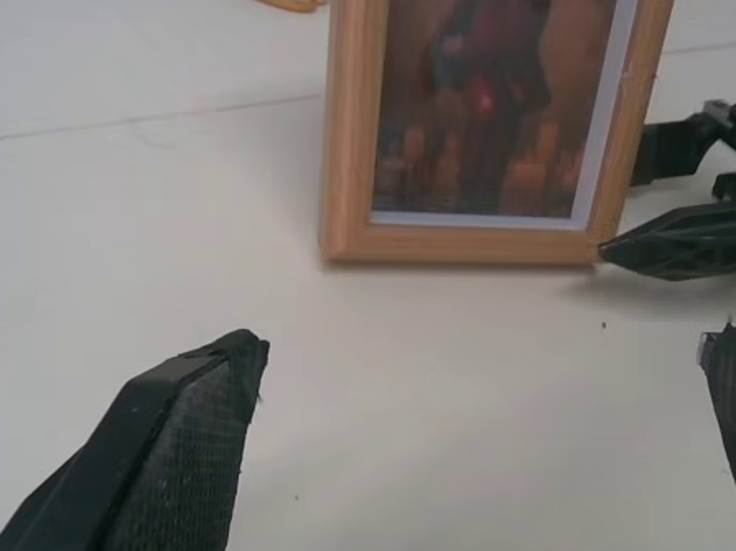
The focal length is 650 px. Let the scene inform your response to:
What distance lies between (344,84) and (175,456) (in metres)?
0.193

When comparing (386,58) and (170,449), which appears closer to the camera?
(170,449)

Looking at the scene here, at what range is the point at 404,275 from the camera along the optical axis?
0.895 ft

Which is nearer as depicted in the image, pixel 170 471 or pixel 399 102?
pixel 170 471

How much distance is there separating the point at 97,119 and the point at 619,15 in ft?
0.749

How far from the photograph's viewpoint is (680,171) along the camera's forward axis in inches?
12.25

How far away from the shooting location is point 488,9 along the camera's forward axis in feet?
0.786

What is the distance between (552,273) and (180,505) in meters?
0.241

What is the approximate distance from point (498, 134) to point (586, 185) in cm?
4.5

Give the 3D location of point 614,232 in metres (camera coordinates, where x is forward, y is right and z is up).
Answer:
(0.277, 0.108, 0.019)

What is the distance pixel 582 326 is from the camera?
0.883ft

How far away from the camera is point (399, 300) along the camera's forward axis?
263 millimetres

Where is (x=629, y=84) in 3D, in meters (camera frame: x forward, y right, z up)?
(0.252, 0.104, 0.076)

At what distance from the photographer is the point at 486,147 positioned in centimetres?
26.2

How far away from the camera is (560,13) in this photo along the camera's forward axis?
0.242m

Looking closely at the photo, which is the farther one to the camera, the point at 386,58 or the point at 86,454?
the point at 386,58

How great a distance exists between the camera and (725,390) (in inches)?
3.51

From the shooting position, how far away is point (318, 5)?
42.3 cm

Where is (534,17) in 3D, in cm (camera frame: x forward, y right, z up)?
(24.2, 6.3, 9.7)

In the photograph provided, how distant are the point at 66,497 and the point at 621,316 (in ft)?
0.838

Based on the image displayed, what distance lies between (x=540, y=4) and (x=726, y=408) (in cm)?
19.5
